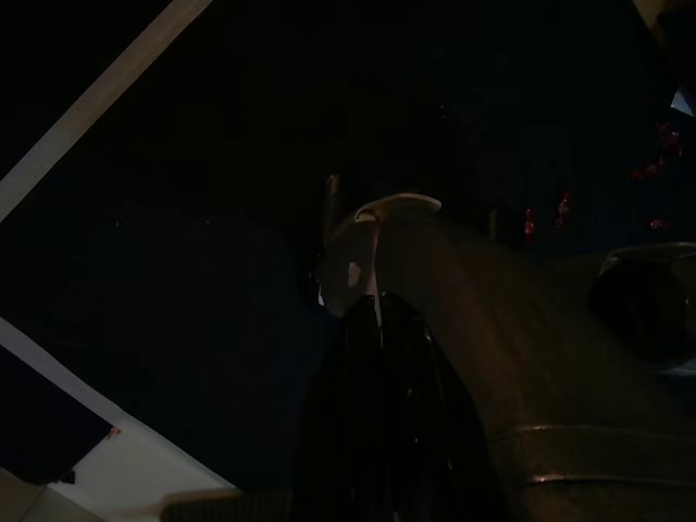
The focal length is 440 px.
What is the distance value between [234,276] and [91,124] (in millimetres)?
273

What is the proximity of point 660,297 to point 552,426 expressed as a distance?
267 mm

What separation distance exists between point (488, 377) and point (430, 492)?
5.2 centimetres

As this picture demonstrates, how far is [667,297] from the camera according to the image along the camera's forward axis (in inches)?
11.74

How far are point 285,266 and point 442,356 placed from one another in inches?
23.14

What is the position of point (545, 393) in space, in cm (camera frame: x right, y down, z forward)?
(4.5, 3.1, 10.4)

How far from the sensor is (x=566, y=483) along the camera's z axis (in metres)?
0.09

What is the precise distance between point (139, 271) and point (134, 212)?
0.08 meters

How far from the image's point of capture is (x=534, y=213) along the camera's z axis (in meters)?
0.71

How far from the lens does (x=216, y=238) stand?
2.084ft

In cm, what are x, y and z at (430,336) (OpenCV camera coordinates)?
(1.6, 1.6, 9.0)

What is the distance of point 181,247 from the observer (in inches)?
24.72

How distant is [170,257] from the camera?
628mm

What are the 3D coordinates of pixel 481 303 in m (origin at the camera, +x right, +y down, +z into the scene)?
(0.039, 0.013, 0.132)

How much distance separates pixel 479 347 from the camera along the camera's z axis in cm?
12.0

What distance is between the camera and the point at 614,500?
0.09 metres

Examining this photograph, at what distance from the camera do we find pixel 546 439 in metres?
0.09
